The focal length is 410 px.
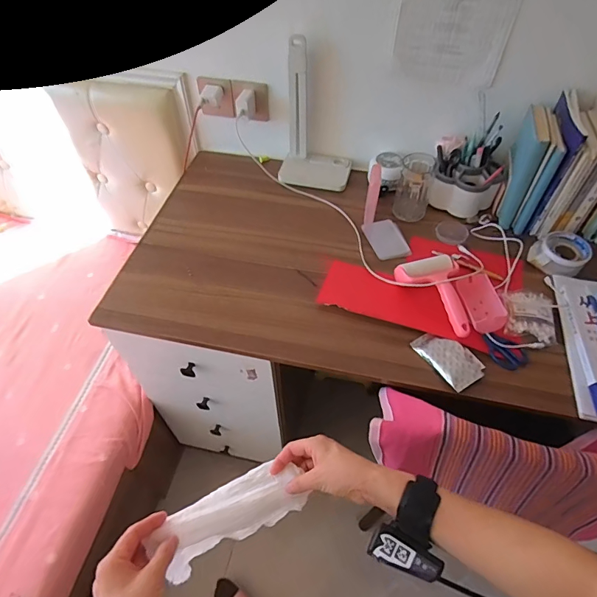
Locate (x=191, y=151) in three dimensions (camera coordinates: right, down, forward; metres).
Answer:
(-0.294, -0.406, 1.136)

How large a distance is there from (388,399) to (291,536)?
779mm

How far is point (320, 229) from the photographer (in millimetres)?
950

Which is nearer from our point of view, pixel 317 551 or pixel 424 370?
pixel 424 370

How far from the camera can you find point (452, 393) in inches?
26.37

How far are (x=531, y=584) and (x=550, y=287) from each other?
0.599 meters

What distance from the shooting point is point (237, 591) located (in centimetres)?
111.4

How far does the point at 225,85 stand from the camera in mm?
973

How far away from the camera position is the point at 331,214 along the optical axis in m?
0.973

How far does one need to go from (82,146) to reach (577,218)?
1.274 m

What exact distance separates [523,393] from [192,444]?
1018 millimetres

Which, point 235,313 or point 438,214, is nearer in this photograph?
point 235,313

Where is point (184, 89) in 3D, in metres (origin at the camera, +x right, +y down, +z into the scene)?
(-0.279, -0.512, 1.008)

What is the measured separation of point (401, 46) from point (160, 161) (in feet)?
2.286

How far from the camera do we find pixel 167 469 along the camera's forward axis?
129.8cm

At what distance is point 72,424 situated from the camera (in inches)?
39.61

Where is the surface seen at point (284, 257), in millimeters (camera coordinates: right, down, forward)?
(-31, -87, 873)

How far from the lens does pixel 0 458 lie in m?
0.962

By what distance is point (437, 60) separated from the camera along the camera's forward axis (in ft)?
2.756

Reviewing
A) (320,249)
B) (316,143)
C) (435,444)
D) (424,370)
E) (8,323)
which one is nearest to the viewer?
(435,444)

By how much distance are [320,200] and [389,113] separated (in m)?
0.245

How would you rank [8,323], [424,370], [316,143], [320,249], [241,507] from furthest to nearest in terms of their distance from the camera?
[8,323] → [316,143] → [320,249] → [424,370] → [241,507]

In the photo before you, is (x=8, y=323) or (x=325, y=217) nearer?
(x=325, y=217)
